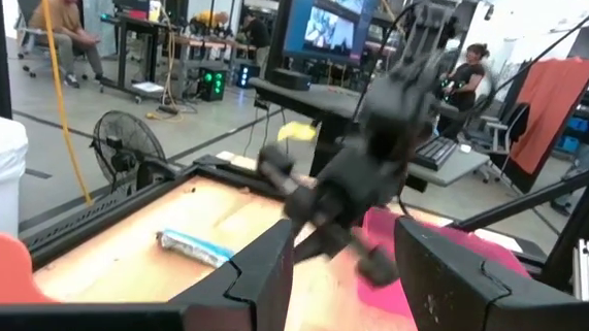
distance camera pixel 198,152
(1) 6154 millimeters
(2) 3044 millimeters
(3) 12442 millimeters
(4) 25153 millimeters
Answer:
2
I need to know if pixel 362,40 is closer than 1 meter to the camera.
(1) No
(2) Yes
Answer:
1
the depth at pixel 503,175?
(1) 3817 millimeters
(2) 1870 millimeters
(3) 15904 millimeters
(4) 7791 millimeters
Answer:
1
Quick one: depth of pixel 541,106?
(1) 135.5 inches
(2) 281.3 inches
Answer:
1
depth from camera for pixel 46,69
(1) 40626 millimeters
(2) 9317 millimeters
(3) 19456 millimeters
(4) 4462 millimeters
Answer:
4
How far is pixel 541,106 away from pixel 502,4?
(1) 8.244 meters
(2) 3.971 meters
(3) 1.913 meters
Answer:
3
